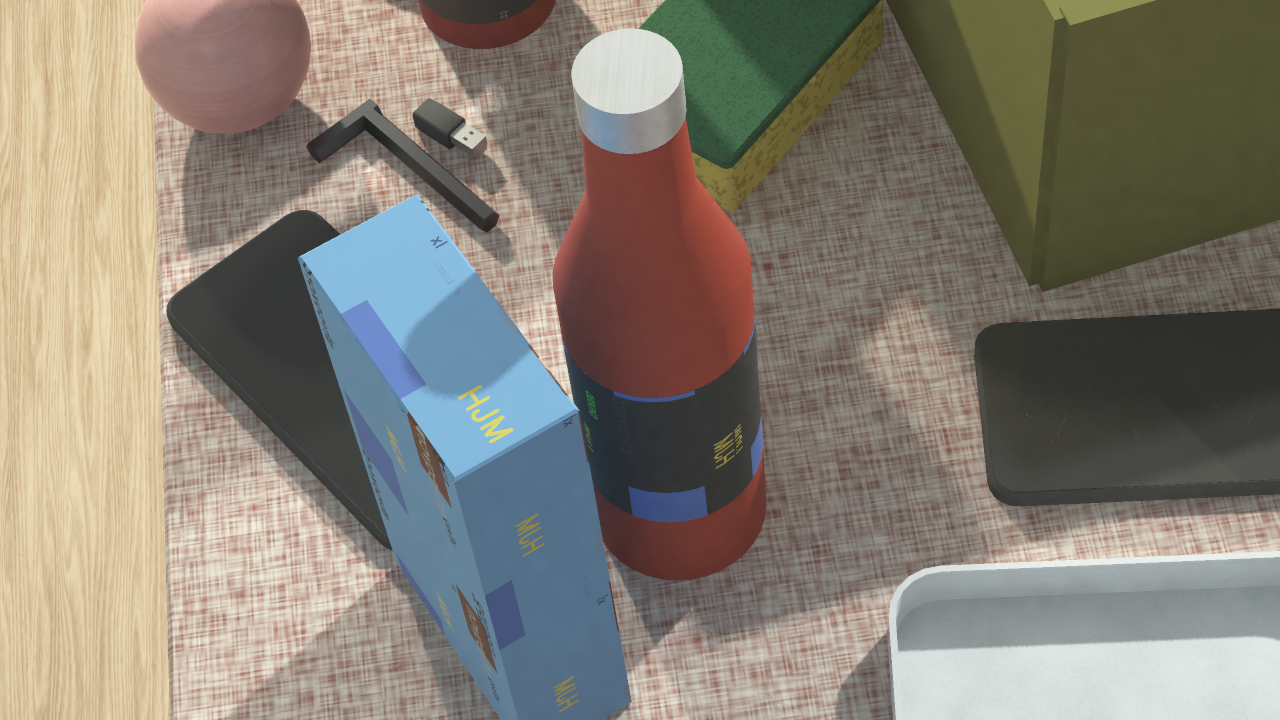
[INFO] viewer distance to the hex key @ (408, 155): 940 mm.
[INFO] the ball @ (223, 60) distance from lens: 912 mm.
[INFO] distance the box @ (472, 466) to the ball @ (223, 60): 311 mm.
[INFO] true distance the plug @ (448, 128) to the hex key @ (408, 155): 19 mm.
[INFO] camera-to-spot at (1101, 42) distance: 784 mm.
[INFO] distance from camera to the box @ (472, 466): 656 mm.
